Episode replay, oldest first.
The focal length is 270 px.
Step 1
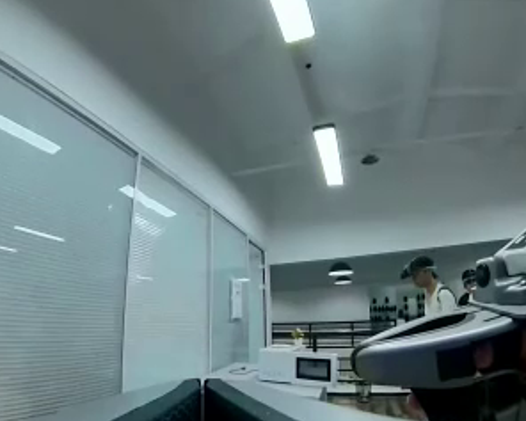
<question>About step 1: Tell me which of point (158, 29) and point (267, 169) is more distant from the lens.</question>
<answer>Point (267, 169)</answer>
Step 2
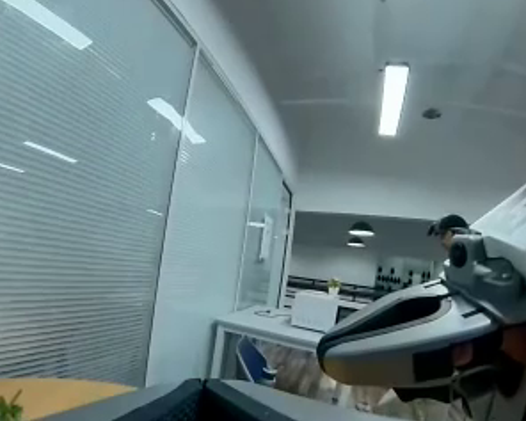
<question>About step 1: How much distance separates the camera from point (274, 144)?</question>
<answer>About 3.74 metres</answer>
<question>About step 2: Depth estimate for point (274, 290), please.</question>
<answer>About 3.40 metres</answer>
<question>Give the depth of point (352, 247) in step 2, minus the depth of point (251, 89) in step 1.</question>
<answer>2.20 metres</answer>
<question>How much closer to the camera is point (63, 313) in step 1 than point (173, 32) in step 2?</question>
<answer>0.31 metres</answer>
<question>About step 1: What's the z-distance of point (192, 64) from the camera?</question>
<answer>About 2.51 metres</answer>
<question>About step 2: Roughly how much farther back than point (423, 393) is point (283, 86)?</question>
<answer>About 3.17 metres</answer>
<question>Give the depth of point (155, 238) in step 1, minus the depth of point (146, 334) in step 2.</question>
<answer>0.74 metres</answer>
